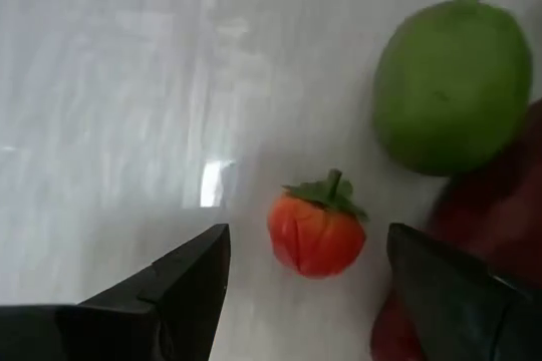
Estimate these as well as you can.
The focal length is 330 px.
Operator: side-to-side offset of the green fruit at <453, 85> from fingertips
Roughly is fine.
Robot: Right by 36 millimeters
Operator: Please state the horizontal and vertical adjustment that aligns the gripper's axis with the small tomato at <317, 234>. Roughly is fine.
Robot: Right by 1 millimeter, up by 9 millimeters
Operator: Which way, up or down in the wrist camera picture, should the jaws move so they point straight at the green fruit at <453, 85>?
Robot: Up
